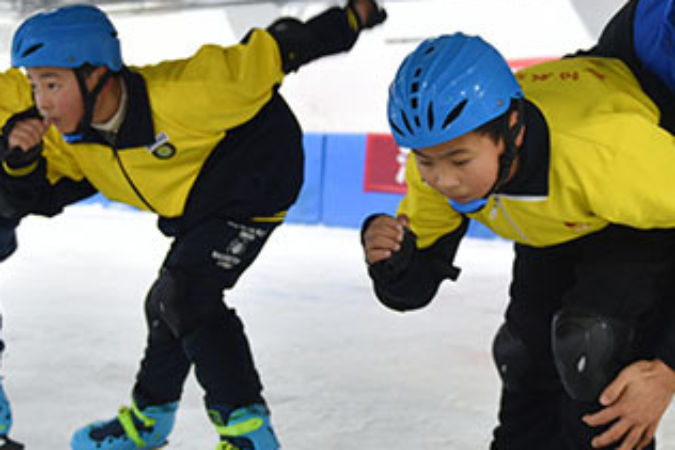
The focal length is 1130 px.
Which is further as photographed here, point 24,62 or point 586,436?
point 24,62

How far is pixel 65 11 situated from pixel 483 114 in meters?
1.33

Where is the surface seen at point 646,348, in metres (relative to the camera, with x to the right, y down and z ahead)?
(0.61, 0.24, 2.23)

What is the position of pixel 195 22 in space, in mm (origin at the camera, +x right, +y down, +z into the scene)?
(-2212, -3164, 17607)

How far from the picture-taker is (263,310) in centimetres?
670

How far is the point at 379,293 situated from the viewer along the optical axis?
2.32 metres

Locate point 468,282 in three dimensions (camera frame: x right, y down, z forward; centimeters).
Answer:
(100, 44, 861)

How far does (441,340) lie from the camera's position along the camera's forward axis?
18.9 ft

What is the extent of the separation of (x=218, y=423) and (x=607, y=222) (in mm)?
1249

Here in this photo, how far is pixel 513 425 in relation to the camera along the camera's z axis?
8.90ft

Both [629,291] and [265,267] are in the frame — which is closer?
[629,291]

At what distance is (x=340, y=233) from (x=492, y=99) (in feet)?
38.6

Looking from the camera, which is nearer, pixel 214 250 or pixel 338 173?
pixel 214 250

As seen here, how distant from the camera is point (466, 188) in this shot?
2041 millimetres

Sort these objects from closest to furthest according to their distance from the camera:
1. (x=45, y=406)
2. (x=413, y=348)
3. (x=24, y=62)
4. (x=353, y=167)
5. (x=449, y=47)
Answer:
(x=449, y=47) → (x=24, y=62) → (x=45, y=406) → (x=413, y=348) → (x=353, y=167)

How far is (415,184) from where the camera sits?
7.68 ft

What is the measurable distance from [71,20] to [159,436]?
1.33 metres

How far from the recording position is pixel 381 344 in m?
5.55

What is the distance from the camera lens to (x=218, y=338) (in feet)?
9.74

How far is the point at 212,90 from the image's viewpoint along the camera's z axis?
9.85 feet

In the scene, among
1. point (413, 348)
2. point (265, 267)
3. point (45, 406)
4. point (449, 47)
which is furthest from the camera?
point (265, 267)

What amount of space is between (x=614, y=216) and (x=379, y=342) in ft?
12.0

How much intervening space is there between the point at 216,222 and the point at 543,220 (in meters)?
1.13
